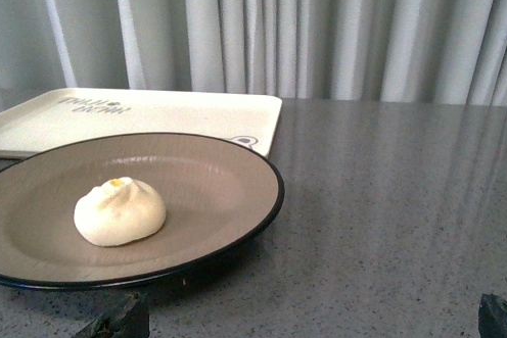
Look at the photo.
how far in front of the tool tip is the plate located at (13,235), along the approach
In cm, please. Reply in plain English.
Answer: 14.3cm along the approach axis.
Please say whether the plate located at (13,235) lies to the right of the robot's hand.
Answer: No
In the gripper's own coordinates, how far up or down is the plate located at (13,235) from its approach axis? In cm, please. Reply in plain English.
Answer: Move the gripper 7.3cm down.
